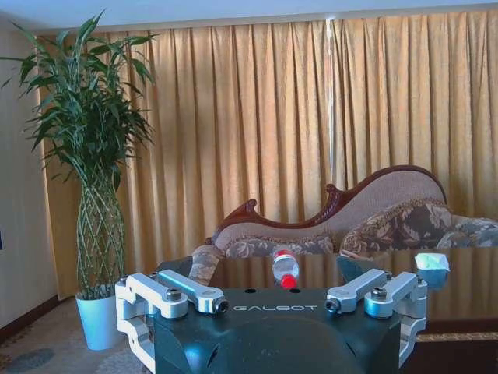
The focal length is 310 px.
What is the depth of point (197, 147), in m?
2.690
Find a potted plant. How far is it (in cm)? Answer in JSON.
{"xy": [89, 120], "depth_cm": 187.9}
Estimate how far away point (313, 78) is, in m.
2.630
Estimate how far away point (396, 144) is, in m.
2.697
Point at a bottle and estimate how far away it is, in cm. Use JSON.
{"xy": [285, 266], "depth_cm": 75.1}
